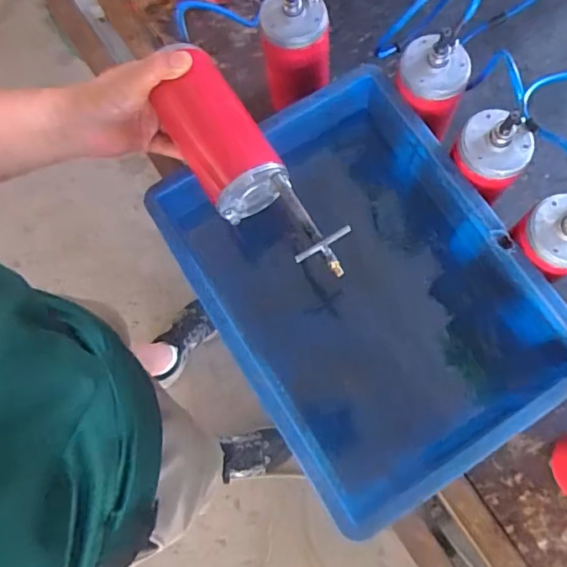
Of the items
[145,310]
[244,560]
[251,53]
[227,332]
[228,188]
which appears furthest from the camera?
[145,310]

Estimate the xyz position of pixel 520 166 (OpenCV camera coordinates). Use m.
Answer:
(0.237, -0.117, 0.504)

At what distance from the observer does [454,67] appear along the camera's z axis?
532 millimetres

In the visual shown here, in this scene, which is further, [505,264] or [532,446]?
[532,446]

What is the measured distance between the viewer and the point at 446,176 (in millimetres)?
543

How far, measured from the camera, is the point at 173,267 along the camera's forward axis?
146.8 cm

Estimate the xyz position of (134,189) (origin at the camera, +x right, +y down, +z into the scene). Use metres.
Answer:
(-0.417, -0.270, 1.537)

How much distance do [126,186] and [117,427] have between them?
1168mm

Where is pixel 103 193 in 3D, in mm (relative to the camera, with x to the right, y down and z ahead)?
(-500, -256, 1529)

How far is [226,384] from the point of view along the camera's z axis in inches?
56.46

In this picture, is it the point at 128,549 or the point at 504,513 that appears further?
the point at 504,513

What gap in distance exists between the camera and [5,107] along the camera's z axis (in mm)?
484

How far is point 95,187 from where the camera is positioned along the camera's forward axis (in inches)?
60.13

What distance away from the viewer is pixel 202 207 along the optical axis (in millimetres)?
628

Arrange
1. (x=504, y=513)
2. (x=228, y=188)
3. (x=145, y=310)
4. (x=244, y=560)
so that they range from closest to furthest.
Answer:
(x=228, y=188)
(x=504, y=513)
(x=244, y=560)
(x=145, y=310)

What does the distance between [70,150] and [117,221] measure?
1032 mm

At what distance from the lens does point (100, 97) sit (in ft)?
1.66

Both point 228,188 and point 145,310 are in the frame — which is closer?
point 228,188

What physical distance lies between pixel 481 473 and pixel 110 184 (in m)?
1.28

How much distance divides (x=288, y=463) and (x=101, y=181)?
924 mm

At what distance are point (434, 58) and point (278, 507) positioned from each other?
1139mm

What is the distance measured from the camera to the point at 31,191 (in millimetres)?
1504

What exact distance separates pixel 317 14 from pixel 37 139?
31.1cm
